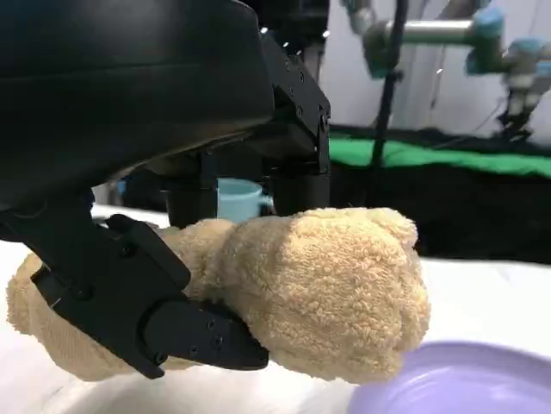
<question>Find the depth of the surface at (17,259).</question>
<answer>approx. 39.4 cm</answer>
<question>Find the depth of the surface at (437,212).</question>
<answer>approx. 72.2 cm</answer>
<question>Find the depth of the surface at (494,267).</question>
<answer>approx. 44.0 cm</answer>
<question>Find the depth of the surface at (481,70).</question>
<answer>approx. 106.8 cm</answer>
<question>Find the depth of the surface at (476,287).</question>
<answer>approx. 38.4 cm</answer>
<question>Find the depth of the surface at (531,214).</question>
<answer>approx. 66.0 cm</answer>
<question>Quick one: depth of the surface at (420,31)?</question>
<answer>approx. 110.4 cm</answer>
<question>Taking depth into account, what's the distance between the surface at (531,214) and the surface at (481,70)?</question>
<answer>approx. 62.7 cm</answer>
